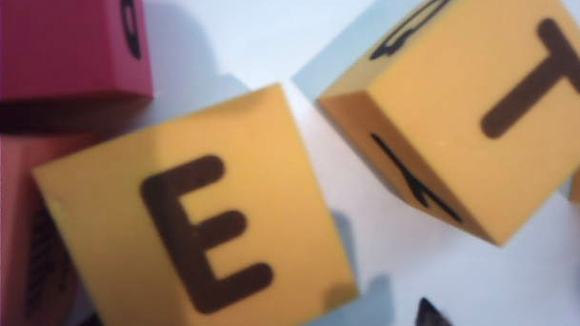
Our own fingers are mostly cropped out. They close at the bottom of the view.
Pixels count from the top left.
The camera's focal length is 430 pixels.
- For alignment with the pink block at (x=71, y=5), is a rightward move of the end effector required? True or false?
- false
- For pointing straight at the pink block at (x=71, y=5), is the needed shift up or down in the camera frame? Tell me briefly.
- Up.
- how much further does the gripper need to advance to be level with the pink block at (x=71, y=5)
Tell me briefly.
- Looks like 1.7 cm.
